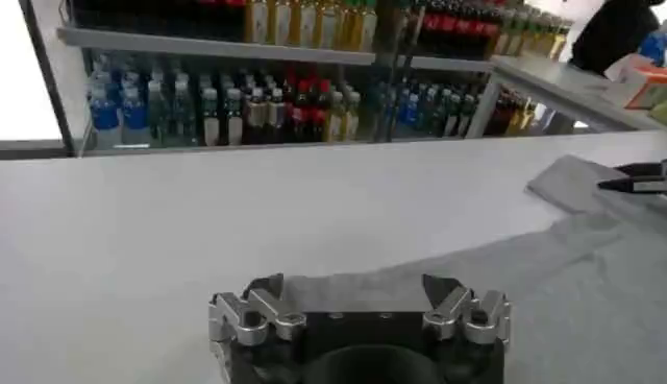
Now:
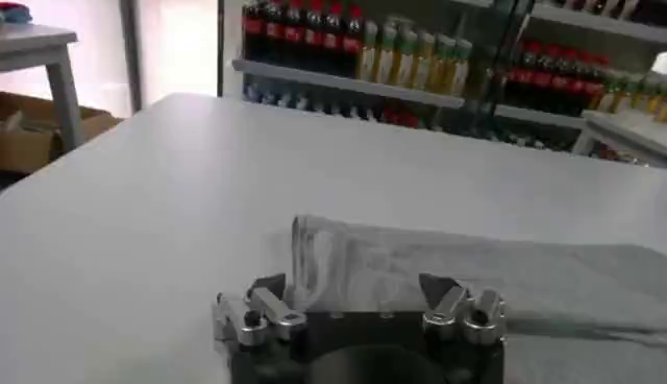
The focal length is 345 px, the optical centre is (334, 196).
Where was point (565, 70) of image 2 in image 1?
[467, 12]
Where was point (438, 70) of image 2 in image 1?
[344, 22]
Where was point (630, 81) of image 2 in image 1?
[520, 19]
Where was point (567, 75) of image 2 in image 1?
[469, 18]
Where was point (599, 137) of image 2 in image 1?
[505, 82]
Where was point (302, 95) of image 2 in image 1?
[178, 68]
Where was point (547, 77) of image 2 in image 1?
[452, 22]
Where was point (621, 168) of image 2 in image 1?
[592, 145]
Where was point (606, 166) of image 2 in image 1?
[581, 147]
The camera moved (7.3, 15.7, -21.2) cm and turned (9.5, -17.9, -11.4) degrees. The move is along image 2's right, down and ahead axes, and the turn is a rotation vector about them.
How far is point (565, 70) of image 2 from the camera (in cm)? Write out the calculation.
Match in image 1: (467, 12)
Lens distortion: small
Corrected for the turn = (467, 12) rotated by (-9.5, 17.9, 11.4) degrees = (632, 95)
Disparity in x = 632 - 565 = 67 px
Pixels from centre = 632 - 334 = 298 px
Depth = (focal length · move right - pixels from centre · move ahead) / disparity = (345 · 7.3 - 298 · (-21.2)) / 67 = (2518.5 - (-6317.6)) / 67 = 8836.1 / 67 = 131.9 cm
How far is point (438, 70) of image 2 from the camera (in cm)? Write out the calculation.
Match in image 1: (344, 22)
Lens distortion: small
Corrected for the turn = (344, 22) rotated by (-9.5, 17.9, 11.4) degrees = (481, 95)
Disparity in x = 481 - 438 = 43 px
Pixels from centre = 481 - 334 = 147 px
Depth = (focal length · move right - pixels from centre · move ahead) / disparity = (345 · 7.3 - 147 · (-21.2)) / 43 = (2518.5 - (-3116.4)) / 43 = 5634.9 / 43 = 131.0 cm
